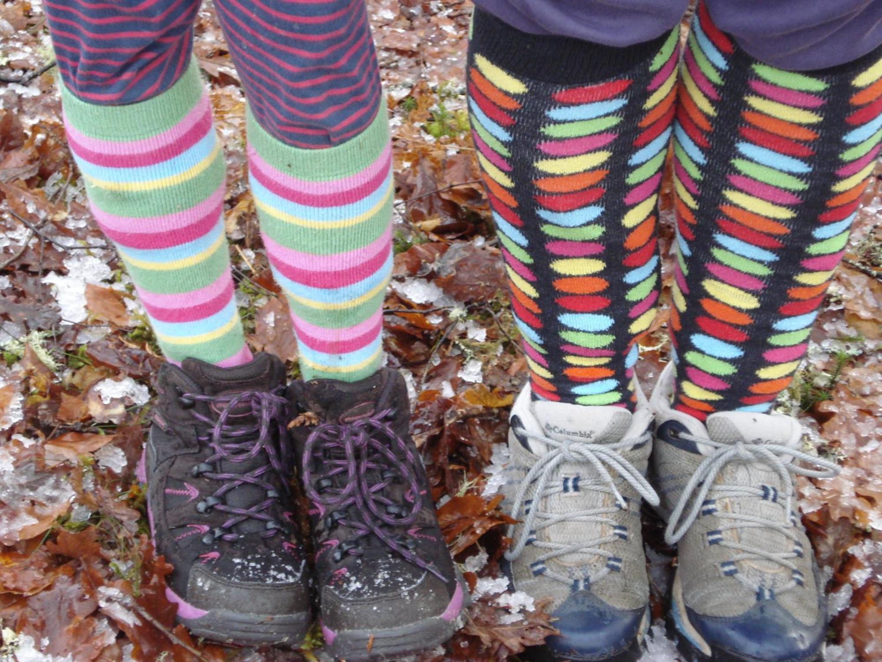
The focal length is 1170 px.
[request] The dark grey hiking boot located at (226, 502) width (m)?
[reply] Approximately 0.108 m
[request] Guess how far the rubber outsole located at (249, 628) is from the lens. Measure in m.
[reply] Approximately 0.818 m
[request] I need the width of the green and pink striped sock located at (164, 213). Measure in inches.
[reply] Approximately 3.3 in
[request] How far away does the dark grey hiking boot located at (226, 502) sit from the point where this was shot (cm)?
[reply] Approximately 86.8 cm
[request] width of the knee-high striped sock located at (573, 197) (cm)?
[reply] Approximately 11.3 cm
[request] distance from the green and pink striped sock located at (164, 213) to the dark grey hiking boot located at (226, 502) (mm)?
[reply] Approximately 223 mm
